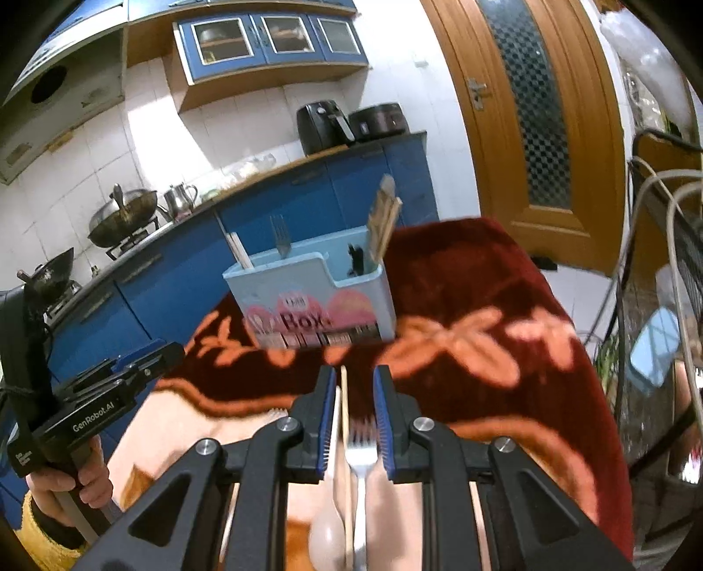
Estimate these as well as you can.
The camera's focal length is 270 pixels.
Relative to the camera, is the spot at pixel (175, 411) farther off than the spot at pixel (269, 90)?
No

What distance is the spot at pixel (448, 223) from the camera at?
Approximately 49.8 cm

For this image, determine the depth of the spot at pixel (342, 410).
Approximately 22.7 cm

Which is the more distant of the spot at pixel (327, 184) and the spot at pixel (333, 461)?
The spot at pixel (327, 184)

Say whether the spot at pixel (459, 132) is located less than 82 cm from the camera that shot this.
No

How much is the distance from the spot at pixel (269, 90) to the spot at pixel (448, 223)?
Approximately 137.4 cm

